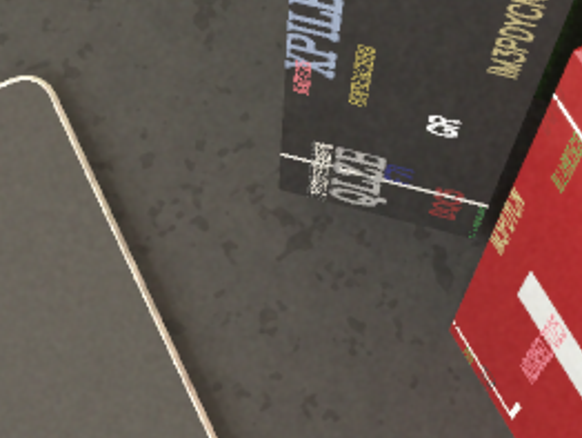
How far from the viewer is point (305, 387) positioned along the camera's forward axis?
1.635 feet

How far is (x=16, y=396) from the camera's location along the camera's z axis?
48.7 cm

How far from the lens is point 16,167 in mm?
507

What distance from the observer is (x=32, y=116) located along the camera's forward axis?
0.511m

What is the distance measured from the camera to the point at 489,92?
0.409 metres

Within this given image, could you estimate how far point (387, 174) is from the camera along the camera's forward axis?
479mm

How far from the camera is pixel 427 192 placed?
48.4 centimetres

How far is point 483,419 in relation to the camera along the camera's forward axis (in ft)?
1.630
